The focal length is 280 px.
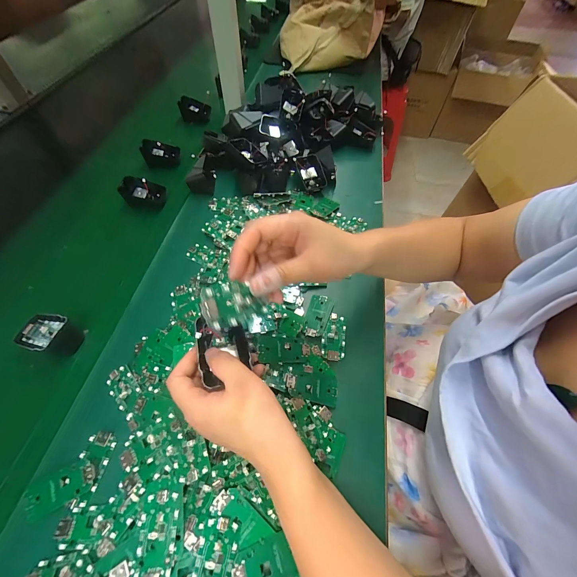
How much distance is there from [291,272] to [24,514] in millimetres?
334

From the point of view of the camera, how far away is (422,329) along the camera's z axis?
41.3 cm

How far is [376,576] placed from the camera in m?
0.19

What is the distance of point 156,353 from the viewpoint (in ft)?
1.03

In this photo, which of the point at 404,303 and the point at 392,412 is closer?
the point at 392,412

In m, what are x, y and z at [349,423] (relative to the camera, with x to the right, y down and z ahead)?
(0.068, 0.149, 0.308)

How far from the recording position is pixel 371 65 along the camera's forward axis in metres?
0.84

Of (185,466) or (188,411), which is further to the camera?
(185,466)

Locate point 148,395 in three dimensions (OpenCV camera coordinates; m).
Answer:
(-0.146, 0.112, 0.290)

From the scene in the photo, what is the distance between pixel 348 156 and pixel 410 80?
4.910 feet

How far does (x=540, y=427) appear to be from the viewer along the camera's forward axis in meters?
0.15

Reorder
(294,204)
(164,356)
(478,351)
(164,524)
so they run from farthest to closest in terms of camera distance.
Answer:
1. (294,204)
2. (164,356)
3. (164,524)
4. (478,351)

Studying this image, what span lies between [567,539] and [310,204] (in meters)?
0.45

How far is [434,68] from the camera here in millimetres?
1739

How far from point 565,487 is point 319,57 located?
1.03 m

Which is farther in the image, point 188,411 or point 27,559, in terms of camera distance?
point 27,559

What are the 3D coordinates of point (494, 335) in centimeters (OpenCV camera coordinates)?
(15.5, 3.5, 20.9)

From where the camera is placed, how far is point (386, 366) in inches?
16.65

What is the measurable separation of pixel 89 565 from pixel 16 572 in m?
0.07

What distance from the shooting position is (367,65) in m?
0.84

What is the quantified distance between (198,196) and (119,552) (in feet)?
1.53

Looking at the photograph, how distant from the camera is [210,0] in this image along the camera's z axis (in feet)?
1.41

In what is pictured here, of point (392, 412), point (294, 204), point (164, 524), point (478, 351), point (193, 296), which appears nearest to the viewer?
point (478, 351)
